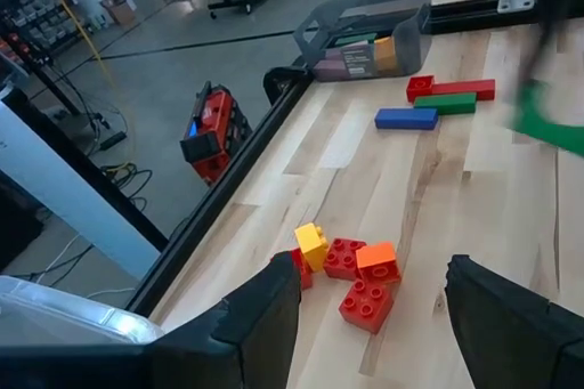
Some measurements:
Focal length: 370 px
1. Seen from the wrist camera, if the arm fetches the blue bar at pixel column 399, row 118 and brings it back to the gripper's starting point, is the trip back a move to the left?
yes
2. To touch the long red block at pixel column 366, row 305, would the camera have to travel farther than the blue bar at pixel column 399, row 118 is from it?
no
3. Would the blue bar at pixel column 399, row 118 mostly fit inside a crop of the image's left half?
no
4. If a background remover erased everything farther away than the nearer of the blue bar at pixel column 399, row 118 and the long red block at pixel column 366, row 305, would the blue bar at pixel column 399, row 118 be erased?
yes
